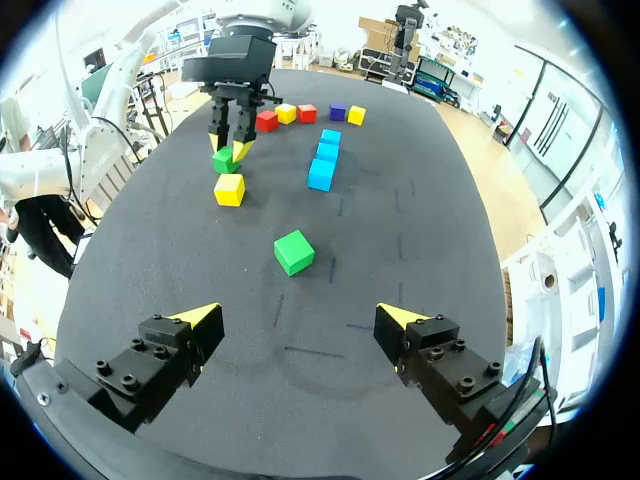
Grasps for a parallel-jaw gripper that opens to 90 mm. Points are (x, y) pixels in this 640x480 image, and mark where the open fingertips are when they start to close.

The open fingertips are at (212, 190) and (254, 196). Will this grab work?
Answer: Yes

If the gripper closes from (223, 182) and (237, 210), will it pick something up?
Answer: Yes

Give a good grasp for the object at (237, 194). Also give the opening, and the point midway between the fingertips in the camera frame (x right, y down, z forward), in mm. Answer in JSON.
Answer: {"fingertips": [[201, 205], [262, 184]], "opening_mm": 87, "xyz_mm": [-98, -50, 264]}

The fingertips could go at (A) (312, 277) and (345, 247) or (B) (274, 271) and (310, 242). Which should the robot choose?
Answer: B

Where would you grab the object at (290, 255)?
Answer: [[272, 269], [313, 245]]

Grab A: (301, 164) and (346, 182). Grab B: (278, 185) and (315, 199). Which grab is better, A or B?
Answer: A

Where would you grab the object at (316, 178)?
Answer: [[302, 175], [338, 183]]

